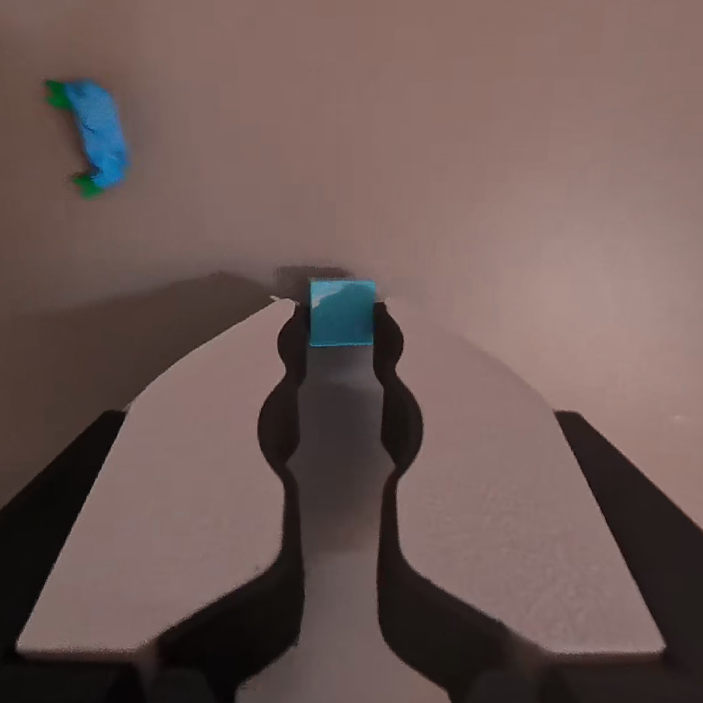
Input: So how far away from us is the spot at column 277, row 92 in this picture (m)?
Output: approx. 0.143m
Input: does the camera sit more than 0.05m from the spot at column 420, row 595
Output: yep
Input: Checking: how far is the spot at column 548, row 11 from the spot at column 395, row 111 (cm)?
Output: approx. 4.1cm
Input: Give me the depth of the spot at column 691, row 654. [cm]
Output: approx. 6.4cm
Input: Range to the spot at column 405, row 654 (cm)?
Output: approx. 7.6cm
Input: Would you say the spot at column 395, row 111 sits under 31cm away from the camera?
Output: yep
